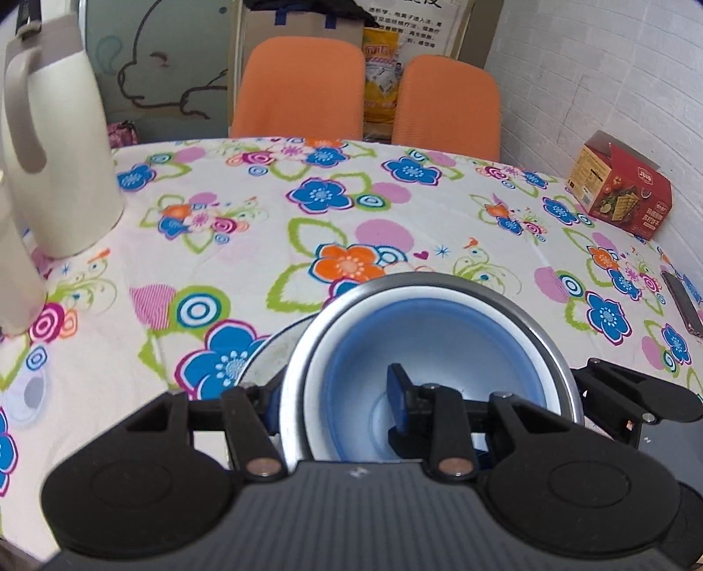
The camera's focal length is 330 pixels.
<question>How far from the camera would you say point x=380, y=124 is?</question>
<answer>1202 mm</answer>
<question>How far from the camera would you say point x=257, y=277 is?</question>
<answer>283 mm</answer>
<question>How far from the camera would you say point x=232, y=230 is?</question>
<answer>321 mm</answer>
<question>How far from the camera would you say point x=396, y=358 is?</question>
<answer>155 mm</answer>
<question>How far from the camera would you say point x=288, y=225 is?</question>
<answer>341 mm</answer>
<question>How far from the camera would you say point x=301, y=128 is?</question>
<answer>837 mm</answer>
